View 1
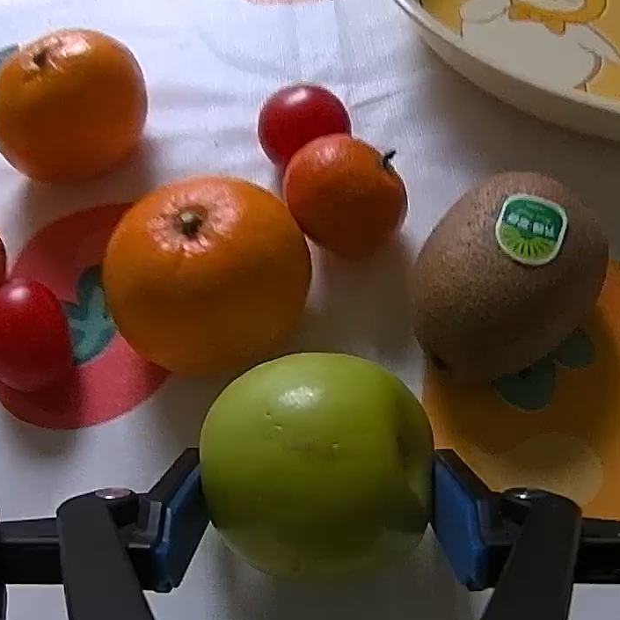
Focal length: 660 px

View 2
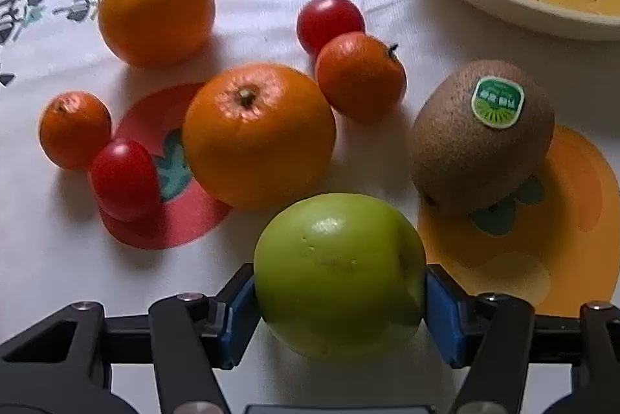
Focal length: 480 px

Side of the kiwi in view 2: right.
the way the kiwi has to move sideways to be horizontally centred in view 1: left.
